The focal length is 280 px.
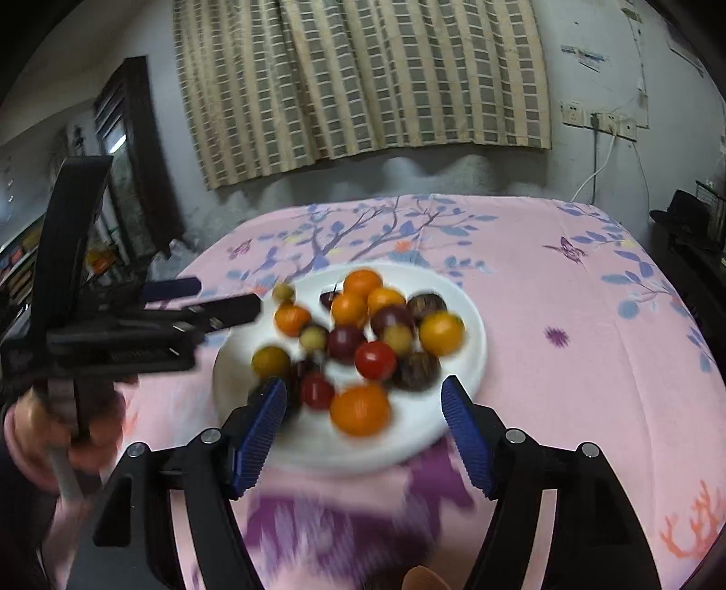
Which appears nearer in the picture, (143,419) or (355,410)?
(355,410)

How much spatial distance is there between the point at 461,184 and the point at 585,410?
0.912 metres

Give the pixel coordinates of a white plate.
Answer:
[472, 363]

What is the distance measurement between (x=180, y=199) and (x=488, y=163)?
1.588 meters

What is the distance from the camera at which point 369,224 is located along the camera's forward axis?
0.490 meters

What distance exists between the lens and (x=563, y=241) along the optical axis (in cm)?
35.0

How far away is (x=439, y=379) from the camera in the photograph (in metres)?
0.219

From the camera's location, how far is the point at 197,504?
0.046 m

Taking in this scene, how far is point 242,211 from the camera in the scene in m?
1.220

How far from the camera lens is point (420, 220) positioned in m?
0.462

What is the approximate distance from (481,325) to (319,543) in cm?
20.8

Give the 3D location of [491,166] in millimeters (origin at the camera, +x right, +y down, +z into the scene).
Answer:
(440, -496, 807)

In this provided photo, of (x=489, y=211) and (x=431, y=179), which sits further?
(x=431, y=179)

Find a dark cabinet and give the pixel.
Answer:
(122,159)

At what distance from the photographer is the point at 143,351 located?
0.096 metres

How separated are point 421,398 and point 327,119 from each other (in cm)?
85.0

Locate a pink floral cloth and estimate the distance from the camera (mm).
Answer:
(567,317), 239 mm

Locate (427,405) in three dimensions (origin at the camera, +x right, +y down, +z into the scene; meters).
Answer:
(0.048, 0.074, 0.202)

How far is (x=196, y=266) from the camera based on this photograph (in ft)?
1.731

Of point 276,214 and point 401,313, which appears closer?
point 401,313
